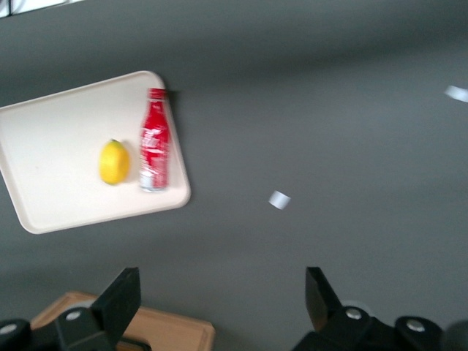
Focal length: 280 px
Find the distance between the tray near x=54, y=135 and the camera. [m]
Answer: 0.55 meters
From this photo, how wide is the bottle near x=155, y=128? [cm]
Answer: 5 centimeters
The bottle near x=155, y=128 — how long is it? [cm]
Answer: 19 centimeters
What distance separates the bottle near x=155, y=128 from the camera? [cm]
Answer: 51 centimeters
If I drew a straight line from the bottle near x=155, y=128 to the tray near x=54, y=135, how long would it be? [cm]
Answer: 22 centimeters
